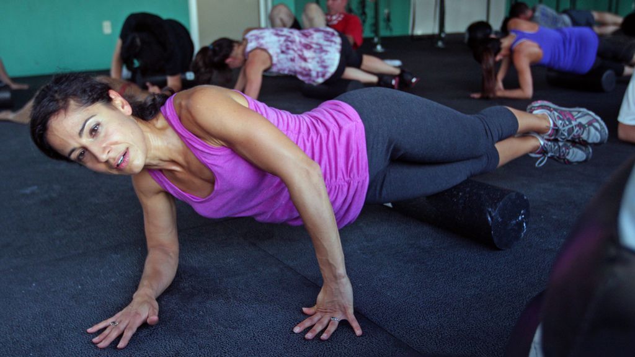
Question: how far the purple tank top at pixel x=270, y=190 from the woman with ponytail in background at pixel x=293, y=59
Answer: 2.09 metres.

Question: Width across the black foam roller at pixel x=474, y=211, please.
Answer: 0.14 metres.

Question: Need the gray and white running shoe at pixel x=572, y=123's length.
Answer: 0.27 metres.

